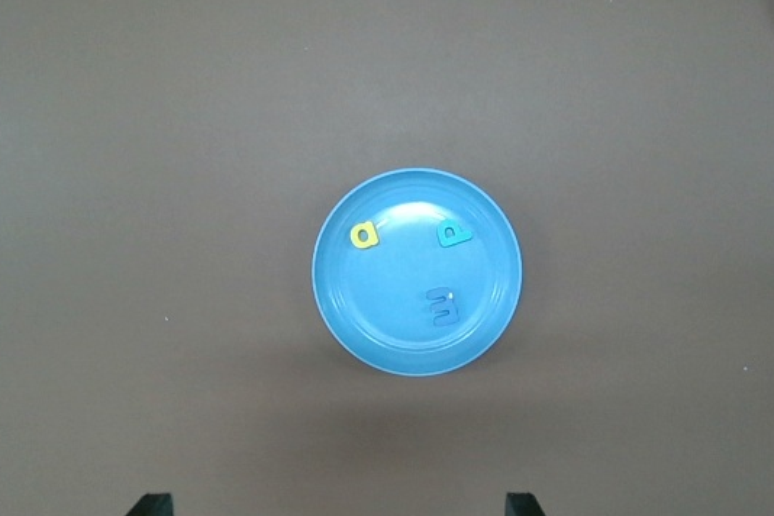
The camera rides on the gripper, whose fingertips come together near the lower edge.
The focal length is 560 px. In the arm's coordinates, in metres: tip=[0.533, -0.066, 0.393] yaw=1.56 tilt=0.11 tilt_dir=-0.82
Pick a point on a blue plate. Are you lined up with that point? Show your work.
Blue plate: pixel (416, 268)
Going straight down, the gripper lands at: (398, 291)
Offset right in the image ≈ 0.018 m
Offset up in the image ≈ 0.022 m
Image right, in the arm's axes = (cos(yaw), sin(yaw)) = (cos(1.56), sin(1.56)) = (0.011, 1.000)
Image up, in the arm's axes = (-sin(yaw), cos(yaw)) = (-1.000, 0.011)
Move = offset right * image right + offset up * image up = 0.018 * (0.011, 1.000) + 0.022 * (-1.000, 0.011) = (-0.022, 0.018) m
New position = tip + move = (0.533, -0.066) + (-0.022, 0.018) = (0.511, -0.048) m
Distance to move = sqrt((-0.022)^2 + 0.018^2) = 0.028 m
Lined up (within 0.02 m)? 0.028 >= 0.02, so no
